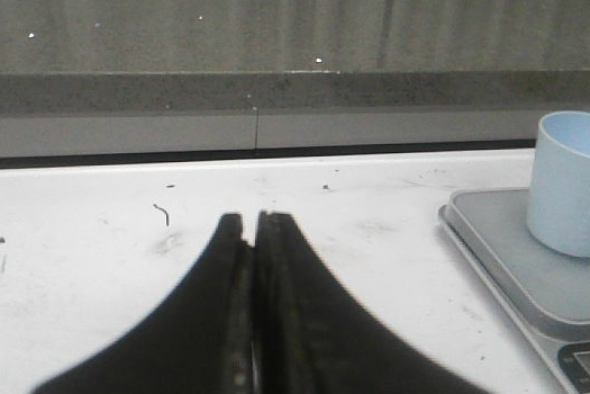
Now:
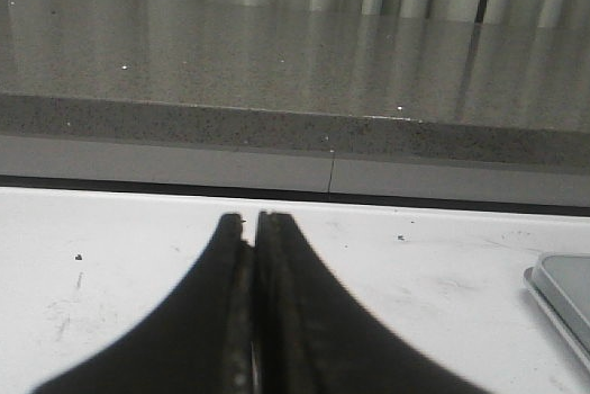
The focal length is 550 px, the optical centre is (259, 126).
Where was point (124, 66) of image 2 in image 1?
[31, 34]
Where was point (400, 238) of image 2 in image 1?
[325, 187]
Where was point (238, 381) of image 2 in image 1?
on the gripper
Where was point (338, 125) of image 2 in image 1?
[259, 82]
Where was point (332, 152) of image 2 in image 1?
[254, 109]
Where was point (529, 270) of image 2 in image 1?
[443, 208]
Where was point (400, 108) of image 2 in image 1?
[319, 60]
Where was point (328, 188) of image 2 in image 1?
[253, 145]
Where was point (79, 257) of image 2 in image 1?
[1, 240]
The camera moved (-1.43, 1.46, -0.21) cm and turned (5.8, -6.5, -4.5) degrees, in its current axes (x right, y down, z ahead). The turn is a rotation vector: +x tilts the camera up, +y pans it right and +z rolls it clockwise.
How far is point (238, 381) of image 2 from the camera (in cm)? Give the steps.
In image 1: it moves with the camera, so can't triangulate
Depth by eye ≈ 6.6 cm
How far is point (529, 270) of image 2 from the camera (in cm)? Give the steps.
In image 1: (443, 208)
Lens distortion: small
Without the rotation = (443, 208) rotated by (-5.8, 6.5, 4.5) degrees = (511, 289)
Disparity in y = 289 - 270 = 19 px
Pixels from centre = 289 - 126 = 163 px
Depth = (focal length · move down - pixels from centre · move ahead) / disparity = (550 · 1.46 - 163 · (-0.21)) / 19 = (803 - (-34.23)) / 19 = 837.23 / 19 = 44.1 cm
